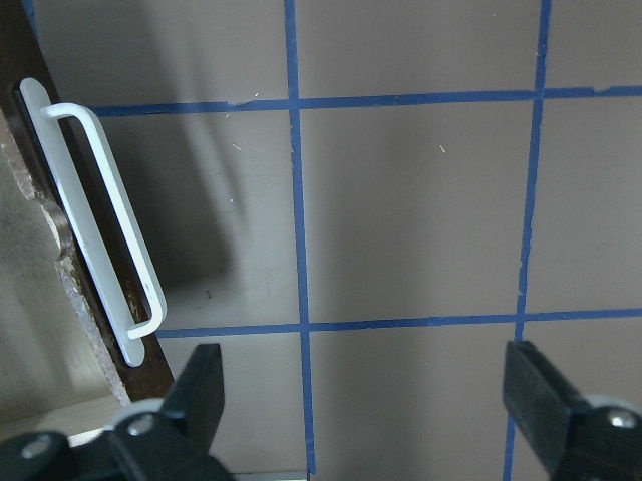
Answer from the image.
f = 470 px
Distance from camera to pixel <170, 271>: does it exceed 0.2 m?
Answer: Yes
Work out how far pixel <90, 312> is from the camera's viewpoint. Report lengths in m. Leave out the unit.
Answer: 0.302
What's the depth to pixel <593, 72>? Report lengths in m. Leave out the unit.
Answer: 0.448
From the camera, how far is pixel <549, 295>? Report lengths in m. Leave out the unit.
Answer: 0.510
What is the distance between the camera and pixel <259, 311>? Report lengths in m. Leave out the unit.
Answer: 0.507
Depth estimate for pixel <251, 80>, please. Report lengths in m. Leave out the unit.
Answer: 0.443
